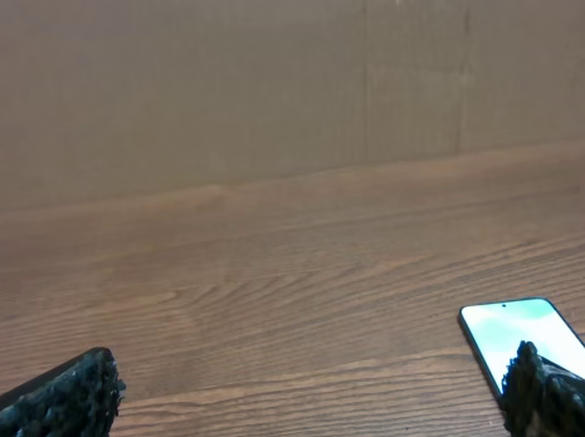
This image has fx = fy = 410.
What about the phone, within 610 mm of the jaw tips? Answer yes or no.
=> Yes
